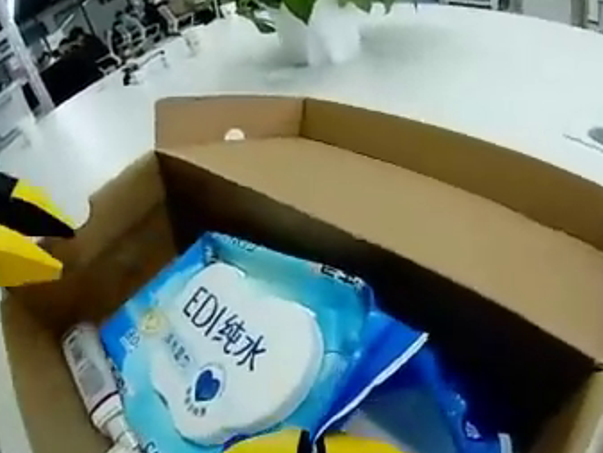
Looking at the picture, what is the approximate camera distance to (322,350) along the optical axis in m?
0.133

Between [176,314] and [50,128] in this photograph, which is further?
[50,128]

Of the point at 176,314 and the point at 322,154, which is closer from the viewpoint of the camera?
the point at 176,314

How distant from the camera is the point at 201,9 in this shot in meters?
4.939

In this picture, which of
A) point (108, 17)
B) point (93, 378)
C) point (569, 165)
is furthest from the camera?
point (108, 17)

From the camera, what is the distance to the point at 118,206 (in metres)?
0.251

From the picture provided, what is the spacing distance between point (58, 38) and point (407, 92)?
6.601m

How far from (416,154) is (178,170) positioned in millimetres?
176

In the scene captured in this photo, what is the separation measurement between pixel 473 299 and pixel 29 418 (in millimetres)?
184

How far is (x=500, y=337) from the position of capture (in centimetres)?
10.9

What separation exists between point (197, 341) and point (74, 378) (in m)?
0.109

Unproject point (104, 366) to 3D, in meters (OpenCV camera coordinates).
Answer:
(-0.124, 0.084, 0.200)

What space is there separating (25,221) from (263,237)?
0.487ft

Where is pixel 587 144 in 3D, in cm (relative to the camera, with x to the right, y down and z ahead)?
(28.4, -9.2, 29.2)

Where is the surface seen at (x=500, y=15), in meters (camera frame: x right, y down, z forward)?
(0.473, -0.532, 0.724)

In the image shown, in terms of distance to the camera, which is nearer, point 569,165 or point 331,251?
point 331,251

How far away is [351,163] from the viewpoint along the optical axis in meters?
0.282

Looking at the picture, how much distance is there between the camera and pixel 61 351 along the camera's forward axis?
0.216 m

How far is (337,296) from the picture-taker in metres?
0.146

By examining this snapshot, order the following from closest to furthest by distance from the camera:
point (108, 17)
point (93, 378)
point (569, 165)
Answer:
1. point (93, 378)
2. point (569, 165)
3. point (108, 17)

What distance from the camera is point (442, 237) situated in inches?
6.10

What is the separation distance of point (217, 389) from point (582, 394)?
0.443 feet

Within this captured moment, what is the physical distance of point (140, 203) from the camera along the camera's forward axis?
262mm
